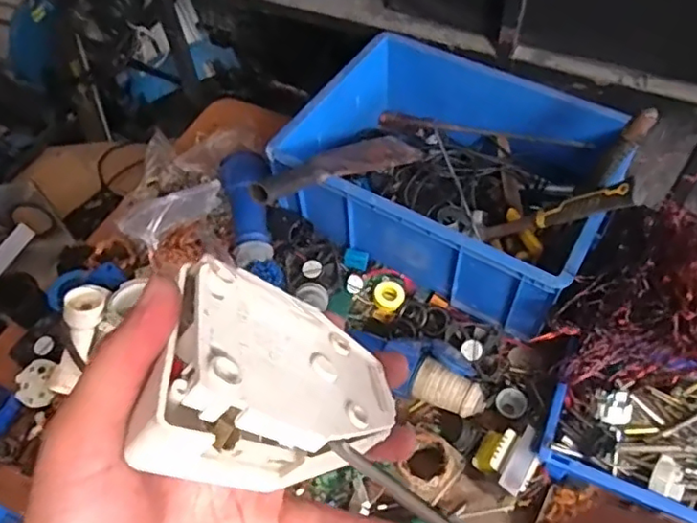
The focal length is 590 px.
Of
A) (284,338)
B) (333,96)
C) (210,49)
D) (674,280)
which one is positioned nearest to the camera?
(284,338)

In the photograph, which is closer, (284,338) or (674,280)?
(284,338)

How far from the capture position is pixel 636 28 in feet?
3.063

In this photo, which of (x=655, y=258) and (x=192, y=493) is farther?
(x=655, y=258)

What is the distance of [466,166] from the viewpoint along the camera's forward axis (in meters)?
1.010

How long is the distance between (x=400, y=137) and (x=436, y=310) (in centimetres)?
36.8

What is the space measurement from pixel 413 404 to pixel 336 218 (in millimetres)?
320

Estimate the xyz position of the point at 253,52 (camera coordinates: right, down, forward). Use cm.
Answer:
(-29.7, -65.7, 187.7)

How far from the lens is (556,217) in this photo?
82.4cm

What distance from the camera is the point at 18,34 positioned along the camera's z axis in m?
1.975

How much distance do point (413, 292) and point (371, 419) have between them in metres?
0.720

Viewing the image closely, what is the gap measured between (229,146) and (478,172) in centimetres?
46.9

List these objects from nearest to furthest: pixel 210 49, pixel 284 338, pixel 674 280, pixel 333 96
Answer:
pixel 284 338 → pixel 674 280 → pixel 333 96 → pixel 210 49

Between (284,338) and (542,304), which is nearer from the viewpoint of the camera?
(284,338)

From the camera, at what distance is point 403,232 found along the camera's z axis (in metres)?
0.944

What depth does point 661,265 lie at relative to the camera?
72.5cm

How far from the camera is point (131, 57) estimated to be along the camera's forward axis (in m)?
1.677

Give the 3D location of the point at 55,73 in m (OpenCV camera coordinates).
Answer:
(-1.022, -0.658, 2.134)

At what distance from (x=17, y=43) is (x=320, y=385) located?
2220mm

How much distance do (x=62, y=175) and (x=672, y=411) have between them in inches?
54.29

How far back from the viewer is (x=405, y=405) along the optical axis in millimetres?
851

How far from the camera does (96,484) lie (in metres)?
0.180

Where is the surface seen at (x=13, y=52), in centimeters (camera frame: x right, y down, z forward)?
(-109.4, -68.6, 201.1)
